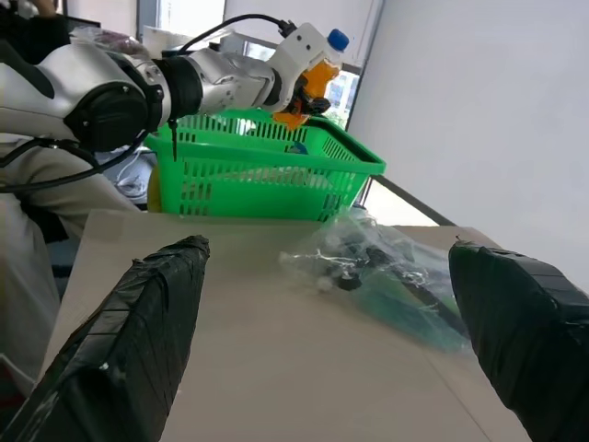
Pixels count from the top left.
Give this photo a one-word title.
Robotics

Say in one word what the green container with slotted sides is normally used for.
Storage

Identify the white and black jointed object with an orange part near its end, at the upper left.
It is a robot arm.

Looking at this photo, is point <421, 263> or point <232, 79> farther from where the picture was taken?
Point <421, 263>

